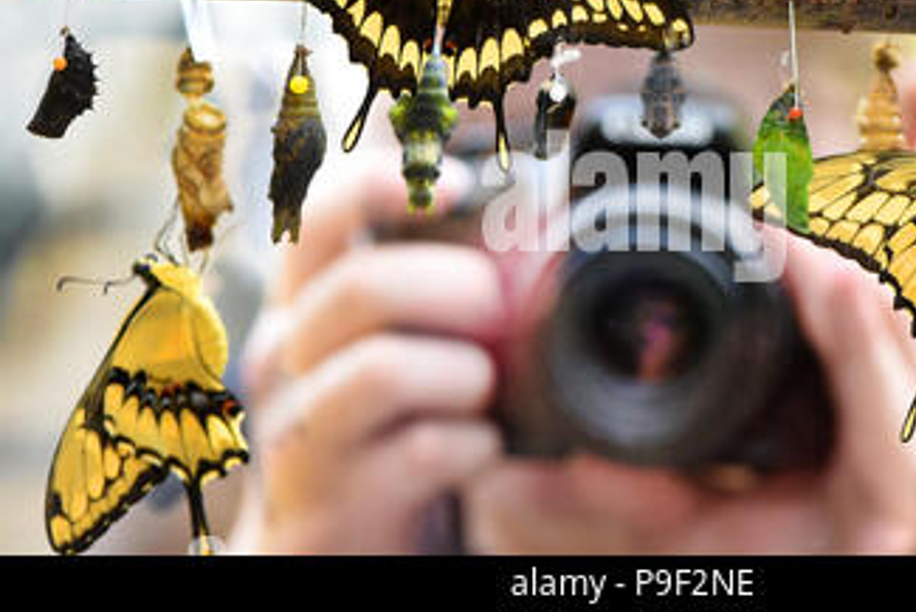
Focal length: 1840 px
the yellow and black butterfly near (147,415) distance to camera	377 mm
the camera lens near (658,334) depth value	510 mm
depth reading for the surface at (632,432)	518 mm
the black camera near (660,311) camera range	510 mm
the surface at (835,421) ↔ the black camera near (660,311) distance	69 mm
